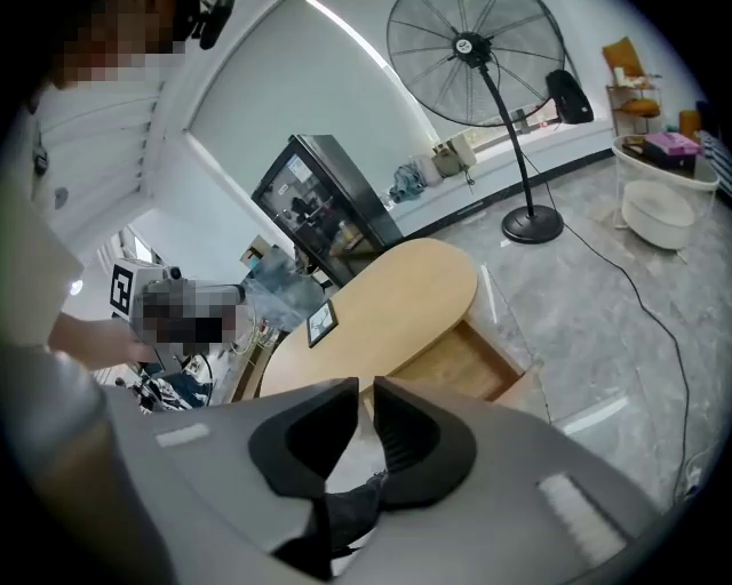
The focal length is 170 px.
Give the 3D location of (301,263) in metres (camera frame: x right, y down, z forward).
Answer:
(-0.541, -0.243, 1.410)

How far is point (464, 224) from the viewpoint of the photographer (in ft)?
4.124

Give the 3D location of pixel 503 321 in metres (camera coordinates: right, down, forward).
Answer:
(0.632, 0.136, 0.658)

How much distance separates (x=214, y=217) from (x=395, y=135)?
2.020 m

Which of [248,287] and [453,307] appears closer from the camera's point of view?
[453,307]

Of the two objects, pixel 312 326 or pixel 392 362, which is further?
pixel 312 326

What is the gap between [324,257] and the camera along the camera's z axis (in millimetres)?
886

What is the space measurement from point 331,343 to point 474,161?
1503mm

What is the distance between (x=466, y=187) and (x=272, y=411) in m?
1.594

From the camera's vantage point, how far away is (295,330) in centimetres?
83.1

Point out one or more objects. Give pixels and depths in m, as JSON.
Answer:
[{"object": "drawer", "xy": [458, 360], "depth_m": 0.401}]

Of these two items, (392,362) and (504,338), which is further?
(504,338)

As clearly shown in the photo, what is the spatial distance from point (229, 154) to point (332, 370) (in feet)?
6.989

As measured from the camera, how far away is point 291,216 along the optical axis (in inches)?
28.83

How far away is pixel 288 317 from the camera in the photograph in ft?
5.533

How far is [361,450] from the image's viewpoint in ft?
2.111

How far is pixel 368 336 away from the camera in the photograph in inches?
19.60

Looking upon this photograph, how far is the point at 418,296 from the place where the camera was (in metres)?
0.480
